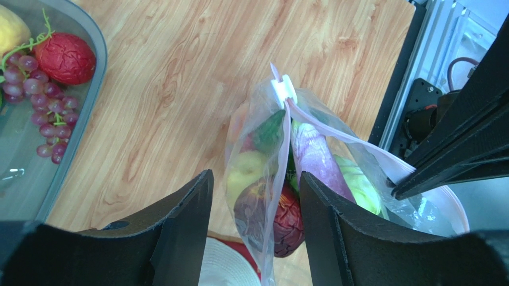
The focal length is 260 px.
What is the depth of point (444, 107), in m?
0.410
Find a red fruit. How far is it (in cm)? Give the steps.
Location: (64, 54)
Opposite edges: (47, 74), (87, 44)
Apparent size = sqrt((87 - 47)^2 + (74 - 44)^2) = 50 px
Real size: about 6.3 cm
Depth = focal length * real size / apparent size = 260 * 6.3 / 50 = 32.8 cm
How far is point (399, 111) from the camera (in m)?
0.514
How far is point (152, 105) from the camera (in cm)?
40.7
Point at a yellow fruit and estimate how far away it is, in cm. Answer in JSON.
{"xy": [14, 31], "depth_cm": 31.8}
